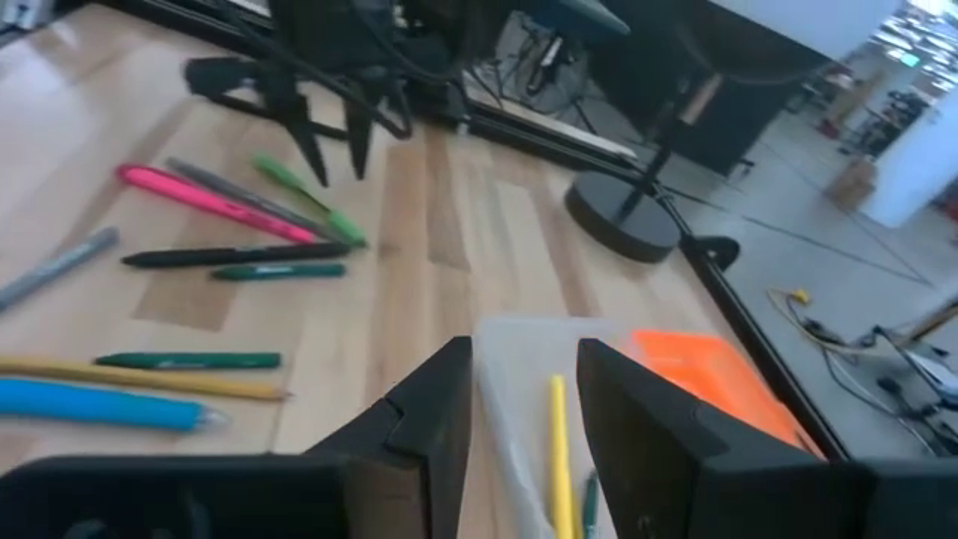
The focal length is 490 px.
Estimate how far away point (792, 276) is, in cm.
323.0
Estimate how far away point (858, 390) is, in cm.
243.7
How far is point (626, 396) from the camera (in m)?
0.078
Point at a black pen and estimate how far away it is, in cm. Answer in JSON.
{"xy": [237, 255], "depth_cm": 32.6}
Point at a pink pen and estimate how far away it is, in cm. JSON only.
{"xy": [141, 177], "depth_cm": 34.2}
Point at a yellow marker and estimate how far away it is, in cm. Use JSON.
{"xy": [563, 509], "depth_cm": 27.6}
